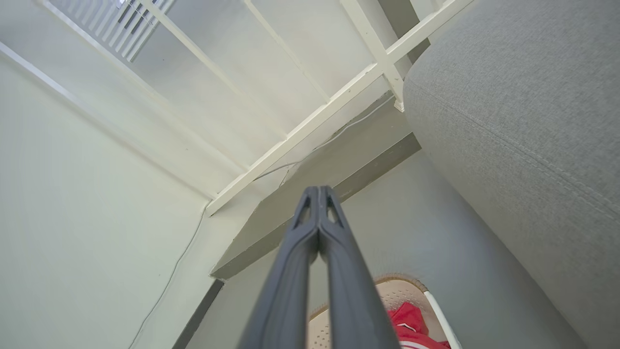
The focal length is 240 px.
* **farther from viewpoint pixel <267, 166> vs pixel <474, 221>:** pixel <267, 166>
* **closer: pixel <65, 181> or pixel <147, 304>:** pixel <65, 181>
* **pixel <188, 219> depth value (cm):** 91.0
